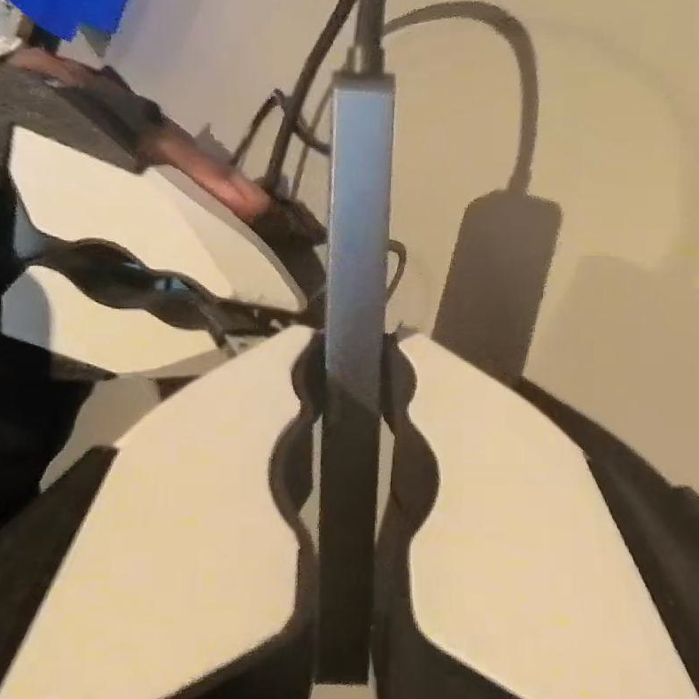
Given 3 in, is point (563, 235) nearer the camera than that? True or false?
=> false
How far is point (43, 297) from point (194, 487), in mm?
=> About 154 mm, straight-line.
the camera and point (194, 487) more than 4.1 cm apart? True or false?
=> true
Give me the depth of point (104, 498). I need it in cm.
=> Roughly 8 cm.
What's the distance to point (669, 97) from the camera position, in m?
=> The camera is 0.14 m from point (669, 97).
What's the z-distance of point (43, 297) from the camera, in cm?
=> Close to 22 cm.
